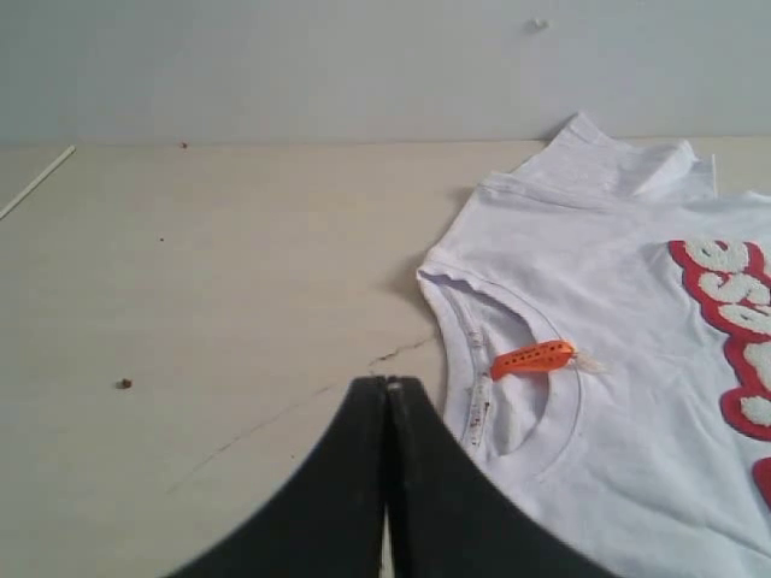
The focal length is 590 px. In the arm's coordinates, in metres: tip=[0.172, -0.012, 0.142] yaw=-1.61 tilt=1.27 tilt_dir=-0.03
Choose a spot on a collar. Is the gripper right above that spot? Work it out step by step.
Collar: at (482, 360)
Going straight down, the gripper lands: below the picture
Gap right in the picture ≈ 0.059 m
Gap up in the picture ≈ 0.184 m
Picture right, in the arm's axes = (cos(yaw), sin(yaw)) = (cos(-1.61), sin(-1.61)) = (-0.039, -0.999)
Picture up, in the arm's axes = (-sin(yaw), cos(yaw)) = (0.999, -0.039)
Move = gap right × picture right + gap up × picture up = 0.059 × (-0.039, -0.999) + 0.184 × (0.999, -0.039) = (0.182, -0.066) m
New position = tip + move = (0.172, -0.012) + (0.182, -0.066) = (0.354, -0.078) m
Length of the move = √(0.182² + (-0.066)²) = 0.194 m
Lined up (within 0.02 m)? 0.194 ≥ 0.02, so no
